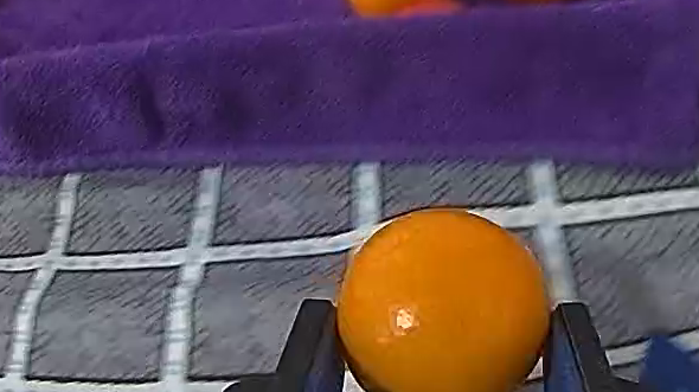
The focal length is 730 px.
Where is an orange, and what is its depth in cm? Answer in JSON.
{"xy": [440, 301], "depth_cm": 10.4}
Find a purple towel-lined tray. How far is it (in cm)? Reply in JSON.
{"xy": [110, 76], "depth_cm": 16.5}
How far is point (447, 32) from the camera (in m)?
0.161
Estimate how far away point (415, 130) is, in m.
0.172
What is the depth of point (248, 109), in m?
0.171
